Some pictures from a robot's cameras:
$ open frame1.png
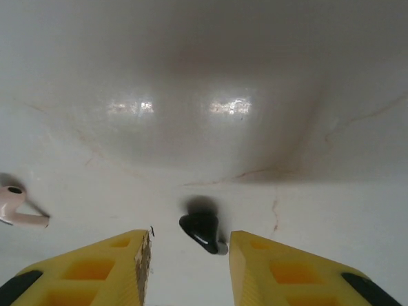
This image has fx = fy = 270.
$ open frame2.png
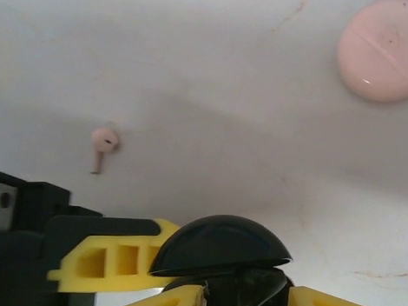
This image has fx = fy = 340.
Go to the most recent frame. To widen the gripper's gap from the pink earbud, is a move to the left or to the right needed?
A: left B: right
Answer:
B: right
